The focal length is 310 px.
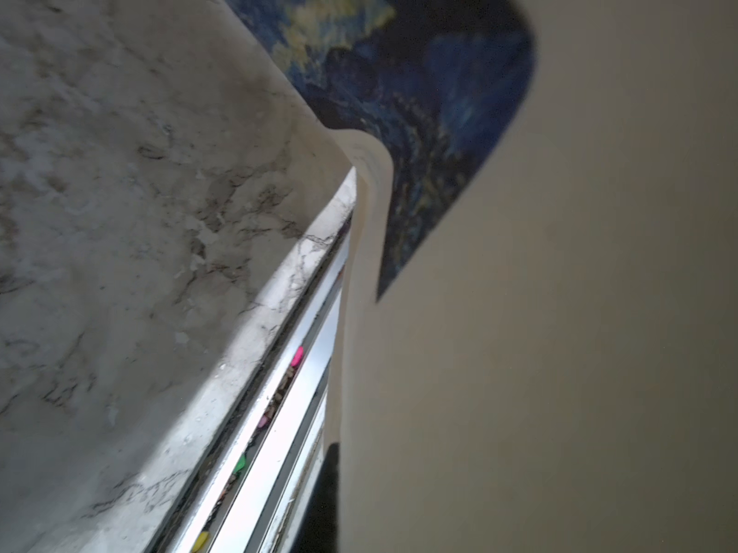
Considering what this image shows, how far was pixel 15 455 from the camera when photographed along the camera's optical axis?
107 millimetres

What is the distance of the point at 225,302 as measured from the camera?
0.18 meters

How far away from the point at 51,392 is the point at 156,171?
0.11m

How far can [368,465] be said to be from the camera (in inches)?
2.58

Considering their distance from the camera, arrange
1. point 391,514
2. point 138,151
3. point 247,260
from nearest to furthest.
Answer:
point 391,514
point 138,151
point 247,260

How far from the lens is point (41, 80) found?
0.13 m

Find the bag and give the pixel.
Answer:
(579, 336)

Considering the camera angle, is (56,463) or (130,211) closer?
(56,463)

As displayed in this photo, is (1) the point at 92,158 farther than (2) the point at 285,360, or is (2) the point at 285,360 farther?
(2) the point at 285,360

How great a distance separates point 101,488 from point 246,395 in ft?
0.24

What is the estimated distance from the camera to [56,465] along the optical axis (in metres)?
0.12

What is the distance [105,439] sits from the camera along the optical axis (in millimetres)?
128

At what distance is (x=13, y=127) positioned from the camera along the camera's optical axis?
123 mm

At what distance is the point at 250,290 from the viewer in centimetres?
20.0

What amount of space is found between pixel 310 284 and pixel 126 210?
0.413 ft

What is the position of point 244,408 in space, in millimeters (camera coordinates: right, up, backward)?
(-75, -74, -181)

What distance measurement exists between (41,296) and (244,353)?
0.316 ft

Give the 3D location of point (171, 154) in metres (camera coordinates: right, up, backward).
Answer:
(-0.114, 0.065, -0.174)
